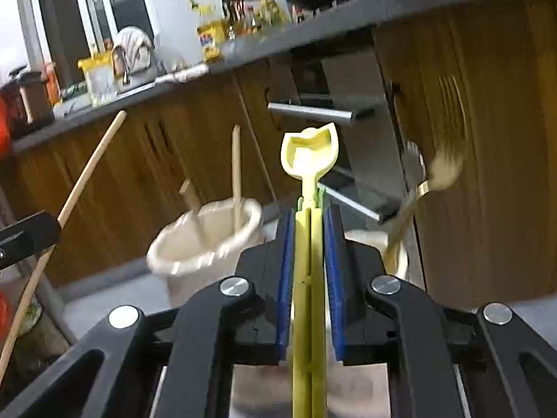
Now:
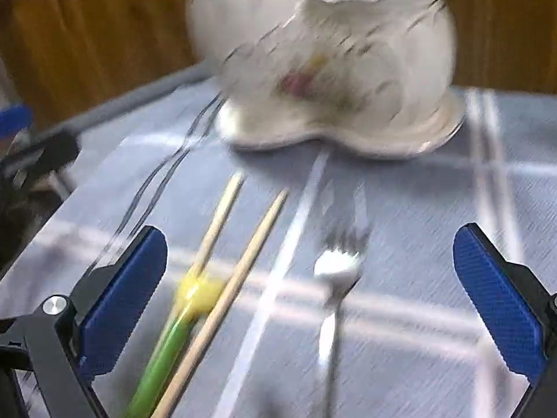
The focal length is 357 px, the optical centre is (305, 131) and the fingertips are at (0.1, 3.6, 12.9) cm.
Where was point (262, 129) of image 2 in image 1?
[254, 392]
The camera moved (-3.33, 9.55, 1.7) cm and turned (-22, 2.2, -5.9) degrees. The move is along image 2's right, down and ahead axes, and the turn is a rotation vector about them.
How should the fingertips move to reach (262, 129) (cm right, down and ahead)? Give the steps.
Match in image 1: (254, 392)
Lens distortion: too large to triangulate
Depth ≈ 25.5 cm
Right of the camera = (x - centre x) * depth / focal length = (262 - 305) * 25.5 / 357 = -3.1 cm
Down from the camera = (y - centre y) * depth / focal length = (129 - 131) * 25.5 / 357 = -0.1 cm
From the fingertips = (right, down, depth) - fingertips = (-3.1, -0.1, 25.5) - (0.1, 3.6, 12.9) = (-3.2, -3.7, 12.6) cm
Would the fingertips close on that exact spot? no
